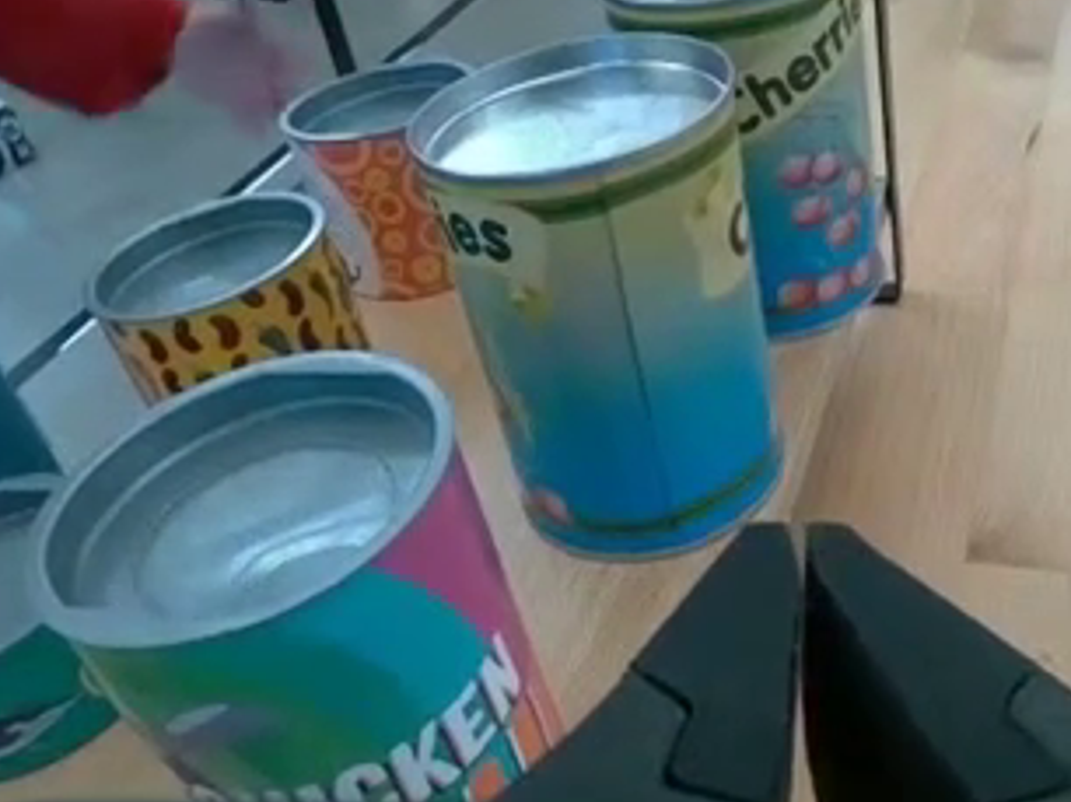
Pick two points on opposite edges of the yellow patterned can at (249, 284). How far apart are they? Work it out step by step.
True size: about 6.0 cm
Opposite edges: (100, 322), (338, 263)
Size in the image = sqrt((338 - 100)^2 + (322 - 263)^2) = 245 px
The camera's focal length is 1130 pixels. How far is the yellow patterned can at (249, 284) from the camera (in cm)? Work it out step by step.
Distance from the camera = focal length * true size / size in the image = 1130 * 6.0 / 245 = 27.7 cm
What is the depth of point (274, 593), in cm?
15.6
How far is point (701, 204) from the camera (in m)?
0.23
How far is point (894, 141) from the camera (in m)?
0.50
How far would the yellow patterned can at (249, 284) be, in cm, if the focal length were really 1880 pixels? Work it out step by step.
Distance from the camera = focal length * true size / size in the image = 1880 * 6.0 / 245 = 46.0 cm
